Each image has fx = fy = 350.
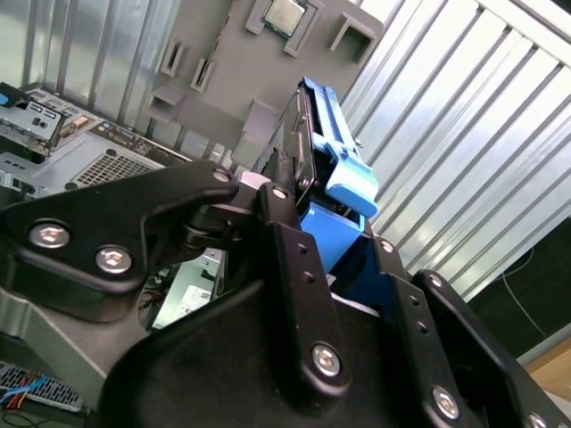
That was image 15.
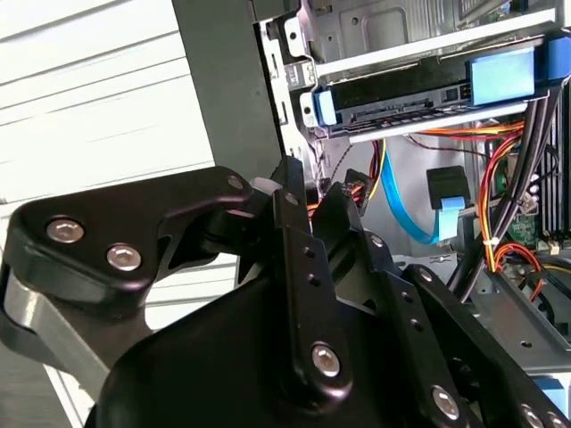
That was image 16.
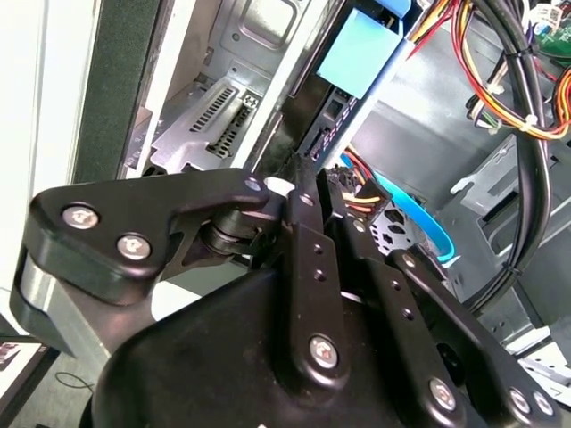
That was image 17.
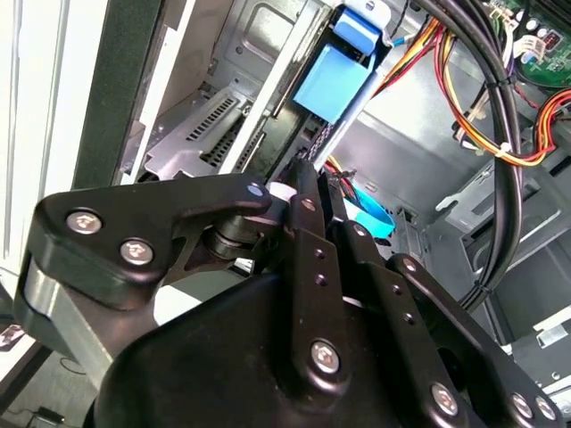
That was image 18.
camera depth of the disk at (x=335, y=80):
14.3 cm
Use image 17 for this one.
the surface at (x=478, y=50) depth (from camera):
26.0 cm
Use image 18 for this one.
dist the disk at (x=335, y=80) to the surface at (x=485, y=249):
25.5 cm
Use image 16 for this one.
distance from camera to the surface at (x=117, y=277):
6.4 cm
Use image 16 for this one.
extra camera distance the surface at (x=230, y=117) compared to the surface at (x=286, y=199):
5.7 cm
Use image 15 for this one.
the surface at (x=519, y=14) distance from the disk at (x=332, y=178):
39.6 cm
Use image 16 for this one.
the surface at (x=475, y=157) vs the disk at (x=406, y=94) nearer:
the disk at (x=406, y=94)
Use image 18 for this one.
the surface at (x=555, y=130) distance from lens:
24.5 cm
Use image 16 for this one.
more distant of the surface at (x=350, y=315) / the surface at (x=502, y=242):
the surface at (x=502, y=242)
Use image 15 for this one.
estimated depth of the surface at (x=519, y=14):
37.6 cm
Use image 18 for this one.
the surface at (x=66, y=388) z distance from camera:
264.5 cm
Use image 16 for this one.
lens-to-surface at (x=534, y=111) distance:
22.8 cm
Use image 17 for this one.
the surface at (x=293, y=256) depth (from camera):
8.8 cm
